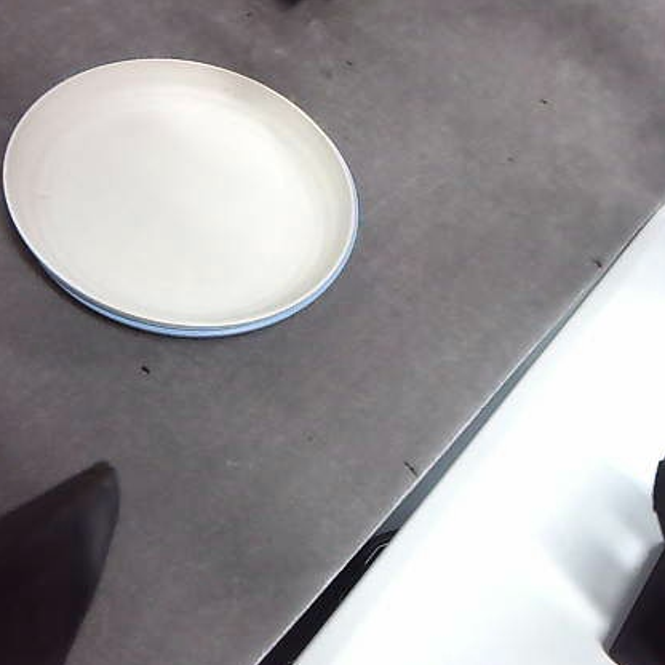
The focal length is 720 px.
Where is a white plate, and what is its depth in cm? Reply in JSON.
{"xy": [176, 192], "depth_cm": 46.3}
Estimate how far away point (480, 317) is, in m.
0.477
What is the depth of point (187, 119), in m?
0.486
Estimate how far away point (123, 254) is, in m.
0.429
